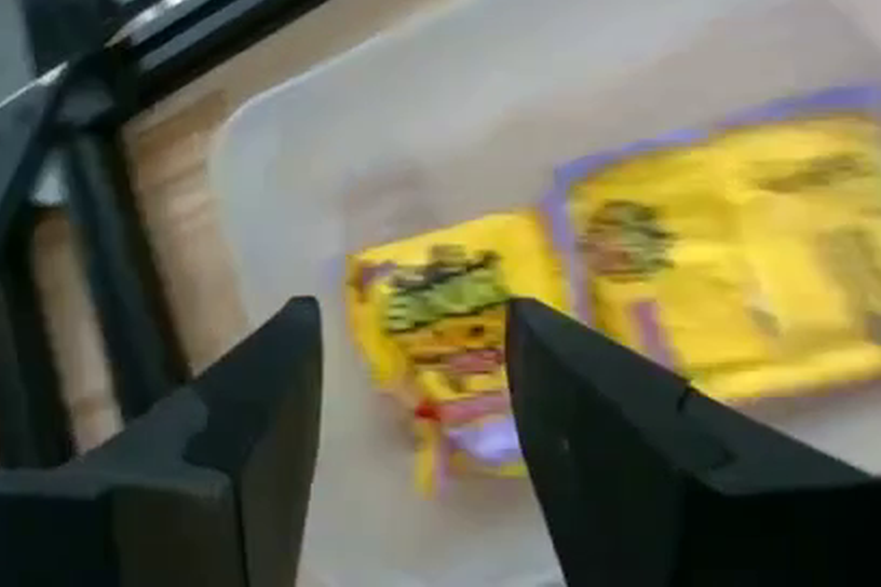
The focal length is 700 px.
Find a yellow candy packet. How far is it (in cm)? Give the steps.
Location: (730, 238)
Edges: (707, 127), (772, 396)
Size in the image = sqrt((772 - 707)^2 + (396 - 127)^2) = 277 px
Physical size ≈ 7.2 cm
Depth = focal length * physical size / size in the image = 700 * 7.2 / 277 = 18.2 cm
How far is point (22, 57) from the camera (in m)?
1.467
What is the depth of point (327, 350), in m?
0.231
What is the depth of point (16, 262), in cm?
26.6
